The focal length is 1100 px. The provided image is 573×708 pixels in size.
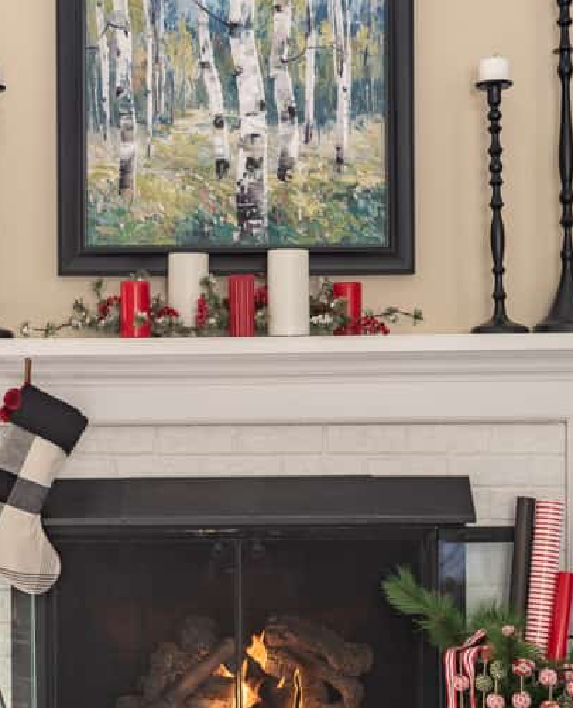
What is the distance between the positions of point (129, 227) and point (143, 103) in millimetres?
287

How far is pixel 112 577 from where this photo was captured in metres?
2.45

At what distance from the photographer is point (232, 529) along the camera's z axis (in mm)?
2437

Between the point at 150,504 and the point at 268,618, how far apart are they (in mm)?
375

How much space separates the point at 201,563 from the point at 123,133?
3.27 feet

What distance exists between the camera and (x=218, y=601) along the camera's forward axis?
247 centimetres

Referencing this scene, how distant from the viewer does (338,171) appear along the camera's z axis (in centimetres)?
255

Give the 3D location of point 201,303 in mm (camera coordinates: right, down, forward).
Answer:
(-186, -109, 2393)

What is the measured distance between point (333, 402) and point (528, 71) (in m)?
0.90

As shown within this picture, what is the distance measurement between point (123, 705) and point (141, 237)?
1061 millimetres

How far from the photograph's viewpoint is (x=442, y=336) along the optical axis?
2.34 meters

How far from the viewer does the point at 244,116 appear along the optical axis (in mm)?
2546

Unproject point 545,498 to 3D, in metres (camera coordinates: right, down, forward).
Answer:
(0.58, 0.32, 2.50)

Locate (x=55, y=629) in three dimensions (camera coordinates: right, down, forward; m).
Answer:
(-0.51, 0.61, 2.43)

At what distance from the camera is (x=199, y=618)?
2472 millimetres

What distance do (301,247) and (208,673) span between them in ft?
3.25

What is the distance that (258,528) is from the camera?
2438mm

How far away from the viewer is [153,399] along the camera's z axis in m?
2.44
